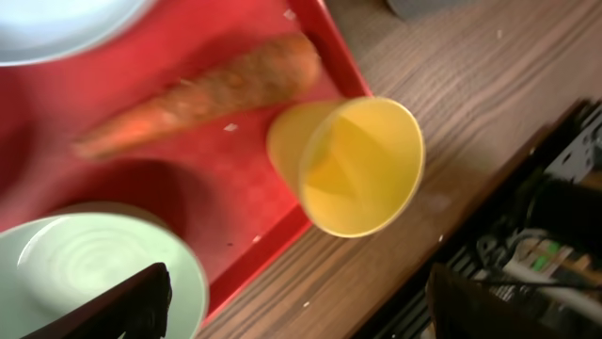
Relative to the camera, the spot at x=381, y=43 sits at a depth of 239 mm.
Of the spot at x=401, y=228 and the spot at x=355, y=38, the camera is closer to the spot at x=355, y=38.
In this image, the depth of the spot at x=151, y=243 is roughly 207 mm.
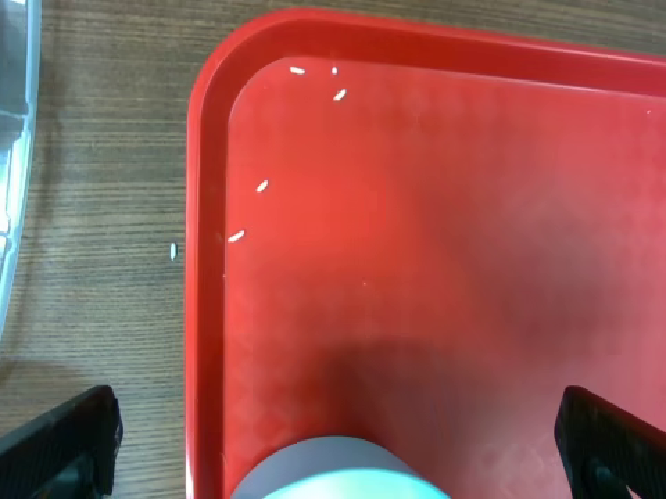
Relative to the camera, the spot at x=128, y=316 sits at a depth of 191 mm.
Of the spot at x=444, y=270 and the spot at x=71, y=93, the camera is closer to the spot at x=71, y=93.
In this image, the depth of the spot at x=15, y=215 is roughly 176 mm.
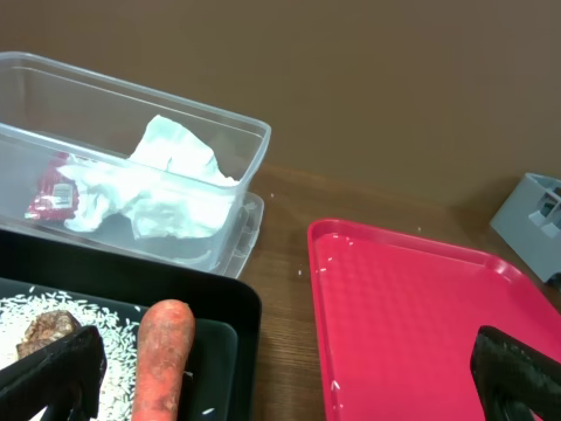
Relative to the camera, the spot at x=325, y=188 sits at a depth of 592 mm.
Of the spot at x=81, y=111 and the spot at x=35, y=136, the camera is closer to the spot at x=35, y=136.
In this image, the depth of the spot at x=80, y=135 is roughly 491 mm.
